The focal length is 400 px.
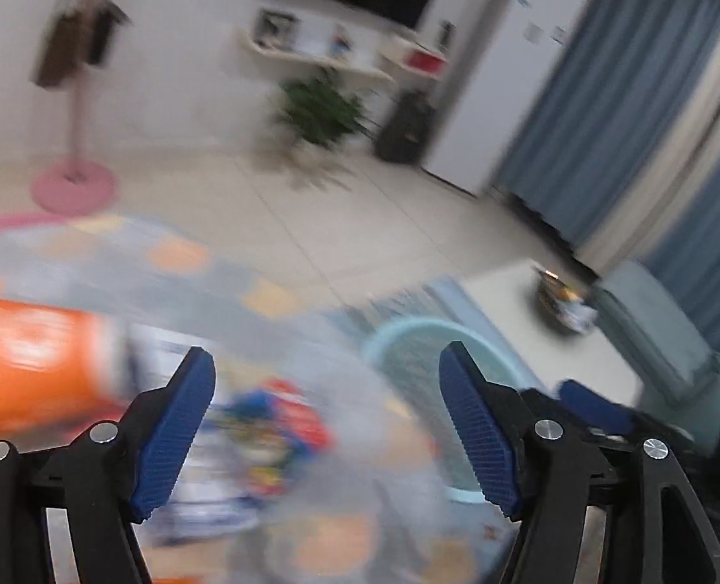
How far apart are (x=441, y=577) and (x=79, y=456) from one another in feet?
0.894

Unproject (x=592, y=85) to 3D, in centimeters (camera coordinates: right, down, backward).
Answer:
(163.7, -135.1, -212.7)

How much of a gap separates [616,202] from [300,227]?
2099mm

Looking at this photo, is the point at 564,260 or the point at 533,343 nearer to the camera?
the point at 533,343

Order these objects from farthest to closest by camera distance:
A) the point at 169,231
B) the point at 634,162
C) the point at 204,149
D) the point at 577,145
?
the point at 577,145 > the point at 634,162 > the point at 204,149 > the point at 169,231

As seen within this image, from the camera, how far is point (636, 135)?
6.571ft

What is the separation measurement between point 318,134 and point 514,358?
1.387m

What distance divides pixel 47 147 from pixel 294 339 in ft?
5.386

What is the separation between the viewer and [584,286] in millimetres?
2503

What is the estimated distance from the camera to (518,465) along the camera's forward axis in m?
0.070

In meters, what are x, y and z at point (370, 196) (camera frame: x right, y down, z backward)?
(0.058, -0.517, -2.134)

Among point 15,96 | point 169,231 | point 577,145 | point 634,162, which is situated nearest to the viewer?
point 169,231

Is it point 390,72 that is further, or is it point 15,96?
point 390,72

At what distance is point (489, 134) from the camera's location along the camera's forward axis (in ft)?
7.875

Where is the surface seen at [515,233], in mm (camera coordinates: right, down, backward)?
(1097, -393, -2640)

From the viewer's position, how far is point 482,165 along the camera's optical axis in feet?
8.354

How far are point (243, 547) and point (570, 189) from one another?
9.402 feet

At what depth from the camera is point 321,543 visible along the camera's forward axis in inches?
8.81

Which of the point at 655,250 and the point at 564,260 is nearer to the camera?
the point at 655,250

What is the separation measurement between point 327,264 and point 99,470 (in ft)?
5.082

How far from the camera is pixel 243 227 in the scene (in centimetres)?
153.1

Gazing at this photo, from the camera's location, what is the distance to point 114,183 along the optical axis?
4.411 ft

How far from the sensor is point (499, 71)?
6.981ft
